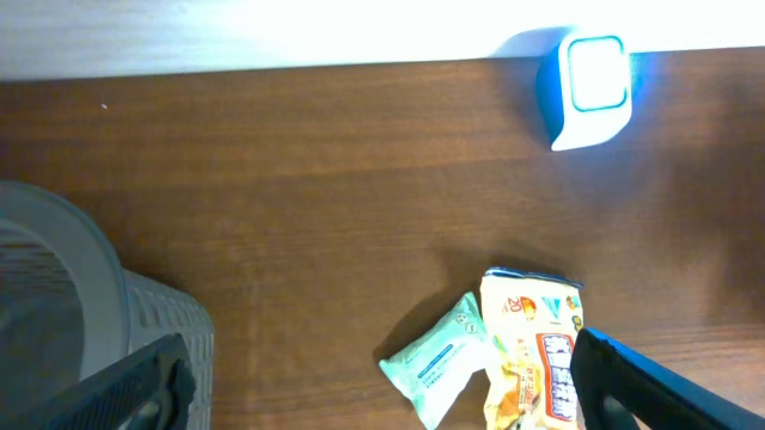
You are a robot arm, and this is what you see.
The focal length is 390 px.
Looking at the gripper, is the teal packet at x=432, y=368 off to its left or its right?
Right

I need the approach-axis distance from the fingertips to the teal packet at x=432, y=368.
Around 23.1 cm

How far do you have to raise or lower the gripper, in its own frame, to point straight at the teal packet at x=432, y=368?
25.7 cm down

